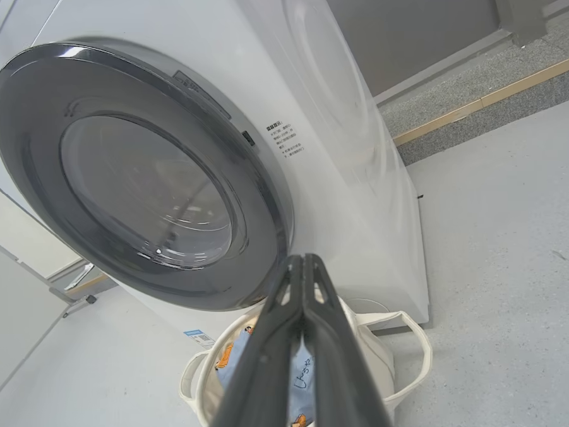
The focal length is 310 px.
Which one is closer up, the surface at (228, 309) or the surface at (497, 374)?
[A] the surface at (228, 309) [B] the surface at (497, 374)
B
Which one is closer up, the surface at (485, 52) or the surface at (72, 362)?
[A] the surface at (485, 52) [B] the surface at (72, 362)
A
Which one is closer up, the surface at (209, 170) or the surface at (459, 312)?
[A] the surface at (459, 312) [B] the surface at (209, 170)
B
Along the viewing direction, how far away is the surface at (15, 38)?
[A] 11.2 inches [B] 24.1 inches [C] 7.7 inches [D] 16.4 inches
D
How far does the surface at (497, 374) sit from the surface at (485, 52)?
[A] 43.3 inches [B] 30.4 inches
A
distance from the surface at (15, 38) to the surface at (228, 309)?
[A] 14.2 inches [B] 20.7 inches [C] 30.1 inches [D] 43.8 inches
B
